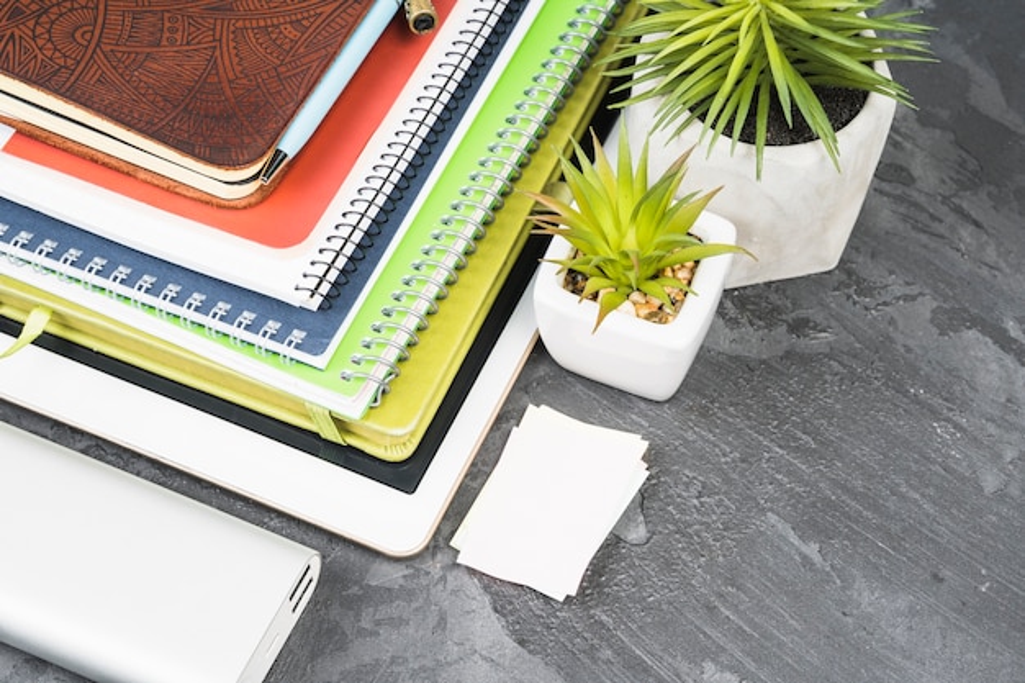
distance the stack of paper cards seen at 550,502 to the square white planter seen at 626,333: 73 mm
the stack of paper cards seen at 550,502 width (real): 49 mm
estimated 3D distance, the white ceramic pot seen at 783,194 to the spiky green succulent seen at 626,225: 64 mm
the spiky green succulent seen at 626,225 - width: 64 mm
the square white planter seen at 626,333 width (real): 67 mm
the white ceramic pot seen at 783,194 width across: 96 mm
the square white planter seen at 626,333 distance from lens: 749 mm
